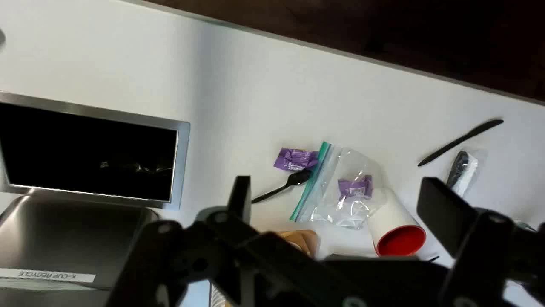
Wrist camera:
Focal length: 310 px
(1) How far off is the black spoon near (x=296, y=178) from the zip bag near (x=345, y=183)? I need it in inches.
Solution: 3.9 inches
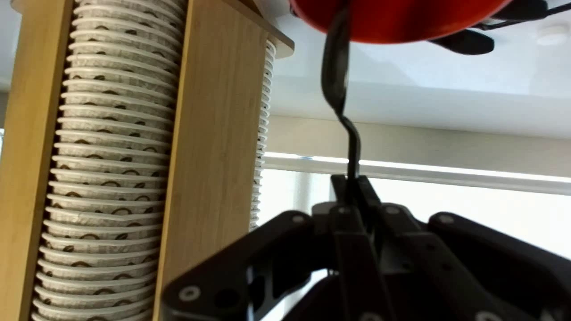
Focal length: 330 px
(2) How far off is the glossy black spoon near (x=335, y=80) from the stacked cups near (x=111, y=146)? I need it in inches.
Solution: 7.0 inches
